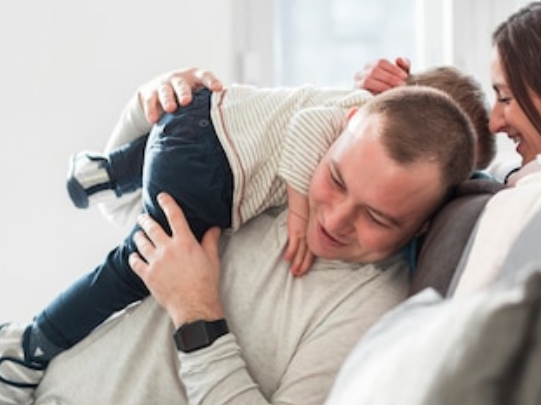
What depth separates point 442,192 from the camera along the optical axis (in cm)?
162

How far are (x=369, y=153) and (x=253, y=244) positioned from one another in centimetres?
28

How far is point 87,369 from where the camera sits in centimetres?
176

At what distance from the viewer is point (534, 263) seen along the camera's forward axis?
1106 millimetres

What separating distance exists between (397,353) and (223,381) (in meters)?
0.59

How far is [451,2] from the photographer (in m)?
3.40

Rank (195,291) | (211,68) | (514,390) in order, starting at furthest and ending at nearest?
(211,68), (195,291), (514,390)

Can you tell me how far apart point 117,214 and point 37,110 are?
1103mm

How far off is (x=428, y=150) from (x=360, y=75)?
0.57 m

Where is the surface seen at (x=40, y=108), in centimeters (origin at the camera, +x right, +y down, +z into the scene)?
(-61, -25, 319)

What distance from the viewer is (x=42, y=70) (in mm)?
3187

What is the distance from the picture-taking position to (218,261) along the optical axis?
67.2 inches

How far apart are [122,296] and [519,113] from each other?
0.70 m

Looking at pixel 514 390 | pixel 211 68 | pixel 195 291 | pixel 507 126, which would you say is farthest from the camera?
pixel 211 68

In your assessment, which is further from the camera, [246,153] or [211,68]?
[211,68]

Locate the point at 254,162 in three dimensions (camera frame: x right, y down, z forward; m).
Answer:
(-0.02, -0.06, 1.71)

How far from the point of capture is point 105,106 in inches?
126

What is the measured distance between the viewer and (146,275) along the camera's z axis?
1.67m

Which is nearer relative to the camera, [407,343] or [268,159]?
[407,343]

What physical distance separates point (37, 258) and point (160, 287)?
163 centimetres

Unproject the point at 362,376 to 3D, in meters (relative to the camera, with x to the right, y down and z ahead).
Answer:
(0.08, 0.15, 1.03)

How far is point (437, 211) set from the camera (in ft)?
5.43

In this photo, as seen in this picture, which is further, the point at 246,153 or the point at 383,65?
the point at 383,65
